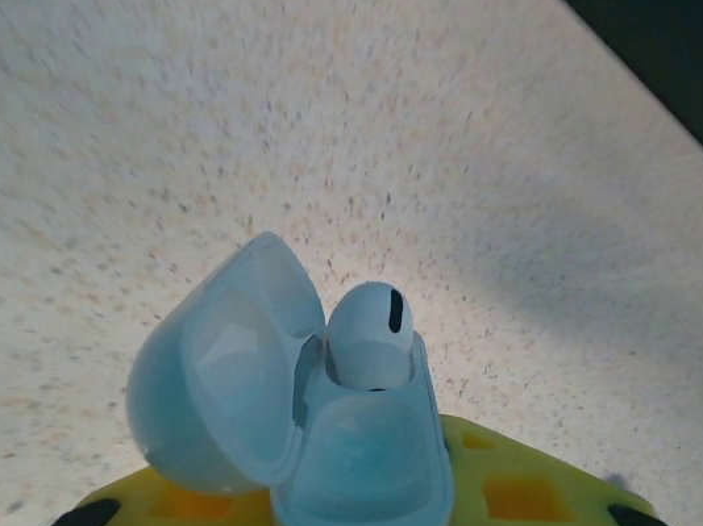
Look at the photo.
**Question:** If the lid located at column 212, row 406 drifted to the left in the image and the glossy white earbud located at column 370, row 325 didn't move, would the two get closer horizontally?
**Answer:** no

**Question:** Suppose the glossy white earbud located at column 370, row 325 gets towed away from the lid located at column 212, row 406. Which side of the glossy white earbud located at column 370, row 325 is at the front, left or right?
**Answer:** right

